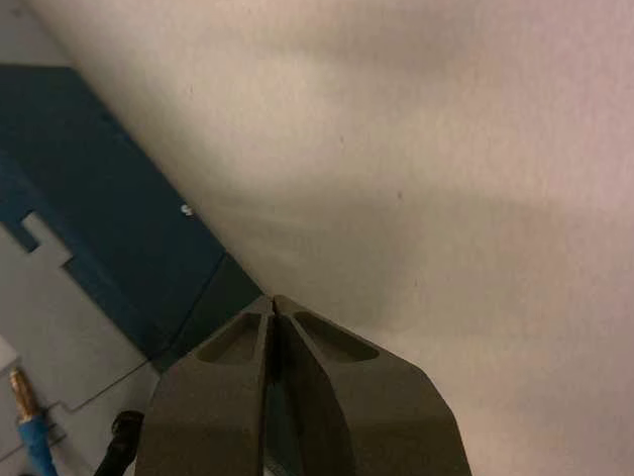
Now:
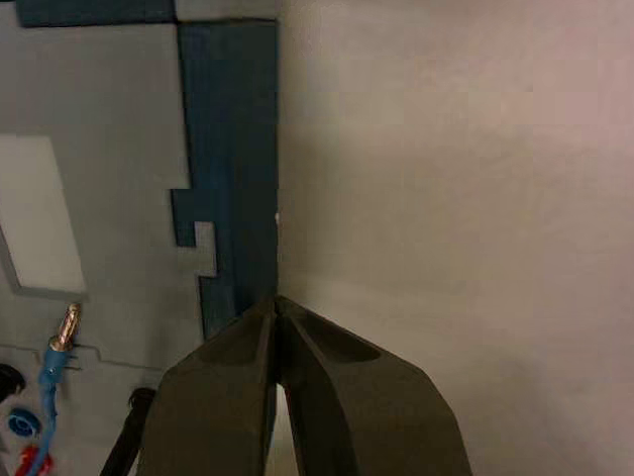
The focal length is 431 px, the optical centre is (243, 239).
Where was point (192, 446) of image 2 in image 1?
on the gripper
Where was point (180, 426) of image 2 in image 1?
on the gripper
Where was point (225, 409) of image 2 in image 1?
on the gripper
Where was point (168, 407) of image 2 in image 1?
on the gripper
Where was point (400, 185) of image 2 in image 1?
hidden
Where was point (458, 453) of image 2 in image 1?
on the gripper
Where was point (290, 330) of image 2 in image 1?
on the gripper
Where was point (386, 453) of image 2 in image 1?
on the gripper
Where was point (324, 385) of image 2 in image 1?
on the gripper
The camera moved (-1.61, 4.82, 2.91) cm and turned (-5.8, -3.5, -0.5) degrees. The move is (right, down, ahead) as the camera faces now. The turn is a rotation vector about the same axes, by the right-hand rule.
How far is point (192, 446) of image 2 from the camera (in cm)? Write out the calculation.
Same point in image 1: it moves with the camera, so can't triangulate
Depth ~ 6.9 cm
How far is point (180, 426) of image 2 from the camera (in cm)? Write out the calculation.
Same point in image 1: it moves with the camera, so can't triangulate
Depth ~ 7.0 cm
